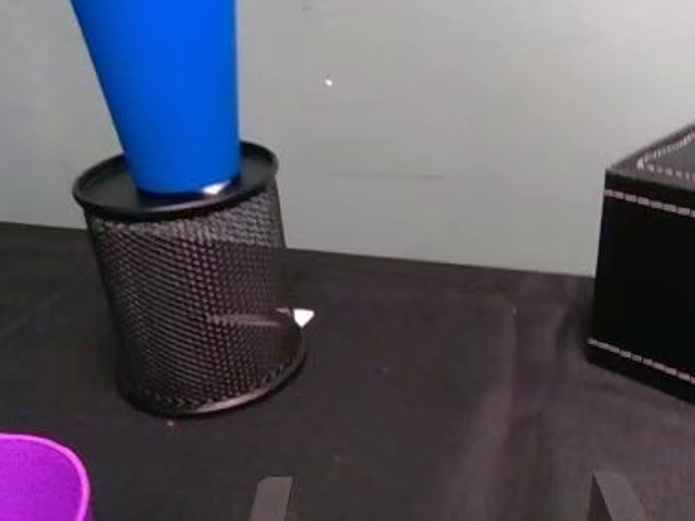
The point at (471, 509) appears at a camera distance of 26 centimeters.
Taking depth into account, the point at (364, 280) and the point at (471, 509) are 18 centimeters apart.
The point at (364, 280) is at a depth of 42 centimeters.
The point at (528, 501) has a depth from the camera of 26 centimeters.
